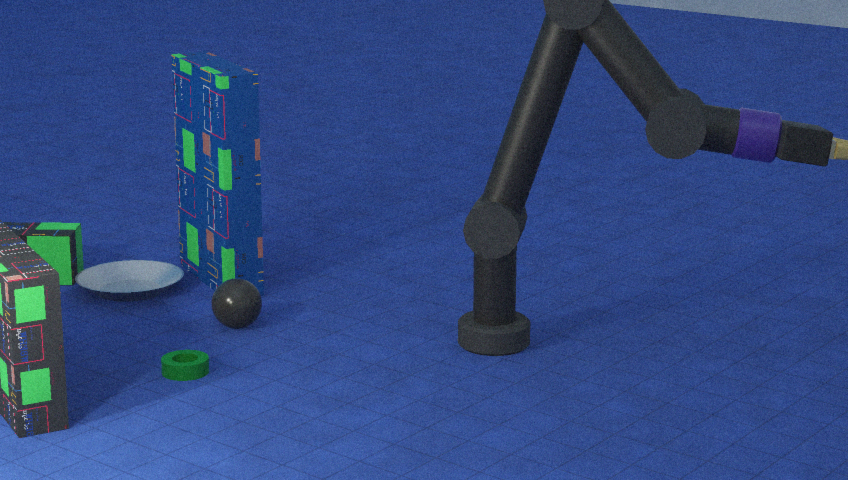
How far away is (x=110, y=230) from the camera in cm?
259.9

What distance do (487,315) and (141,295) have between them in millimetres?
509

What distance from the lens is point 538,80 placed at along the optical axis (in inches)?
77.18

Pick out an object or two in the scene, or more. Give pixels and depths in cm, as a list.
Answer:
- plate (129,279): 234.0 cm
- box (218,169): 222.1 cm

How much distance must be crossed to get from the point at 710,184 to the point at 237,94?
1.04 m

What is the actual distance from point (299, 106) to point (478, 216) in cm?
158.9

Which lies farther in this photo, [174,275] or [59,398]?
[174,275]

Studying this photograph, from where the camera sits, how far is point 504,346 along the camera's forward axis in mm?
2046

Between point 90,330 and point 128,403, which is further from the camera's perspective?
point 90,330

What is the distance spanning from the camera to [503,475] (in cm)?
170.9

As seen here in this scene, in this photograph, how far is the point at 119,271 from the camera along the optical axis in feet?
7.70

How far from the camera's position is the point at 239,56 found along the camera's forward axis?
13.580 feet

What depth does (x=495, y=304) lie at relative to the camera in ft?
6.72

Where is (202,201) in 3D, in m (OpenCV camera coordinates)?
(-0.314, -0.055, 2.296)

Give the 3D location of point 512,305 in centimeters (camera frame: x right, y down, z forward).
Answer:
(11.3, 8.3, 206.2)

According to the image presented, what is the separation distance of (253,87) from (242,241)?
0.22 m

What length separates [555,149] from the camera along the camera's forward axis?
3.15 metres
